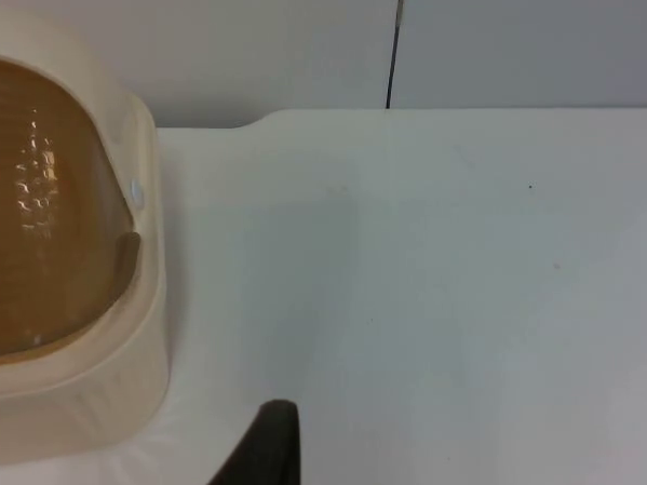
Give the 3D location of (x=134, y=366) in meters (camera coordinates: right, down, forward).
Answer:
(-0.114, 0.075, 0.399)

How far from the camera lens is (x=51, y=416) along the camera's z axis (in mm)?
393

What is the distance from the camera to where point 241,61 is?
2.129ft

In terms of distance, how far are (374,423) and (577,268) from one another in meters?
0.23

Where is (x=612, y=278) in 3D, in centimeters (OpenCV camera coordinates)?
(25.0, 3.1, 57.1)

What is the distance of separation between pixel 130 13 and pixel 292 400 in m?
0.37

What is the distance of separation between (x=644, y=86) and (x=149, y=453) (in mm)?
596

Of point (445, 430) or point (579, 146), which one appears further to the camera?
point (579, 146)

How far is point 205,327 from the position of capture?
533mm

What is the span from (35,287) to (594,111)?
0.59 meters

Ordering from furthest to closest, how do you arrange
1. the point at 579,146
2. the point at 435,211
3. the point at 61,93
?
the point at 579,146 > the point at 435,211 > the point at 61,93

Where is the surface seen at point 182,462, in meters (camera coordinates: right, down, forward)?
(-0.100, 0.156, 0.463)

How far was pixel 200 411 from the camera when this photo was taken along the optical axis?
1.600 feet

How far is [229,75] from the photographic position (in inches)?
26.07

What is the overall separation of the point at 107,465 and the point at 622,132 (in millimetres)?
580

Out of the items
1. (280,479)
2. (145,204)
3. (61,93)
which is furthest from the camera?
(145,204)

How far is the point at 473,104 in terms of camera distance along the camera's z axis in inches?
27.65

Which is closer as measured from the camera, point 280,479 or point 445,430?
point 280,479

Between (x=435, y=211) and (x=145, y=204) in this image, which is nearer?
(x=145, y=204)

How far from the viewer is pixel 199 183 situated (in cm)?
63.3

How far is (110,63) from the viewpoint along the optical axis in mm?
647

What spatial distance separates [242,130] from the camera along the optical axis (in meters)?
0.68

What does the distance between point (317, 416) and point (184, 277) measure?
0.560ft
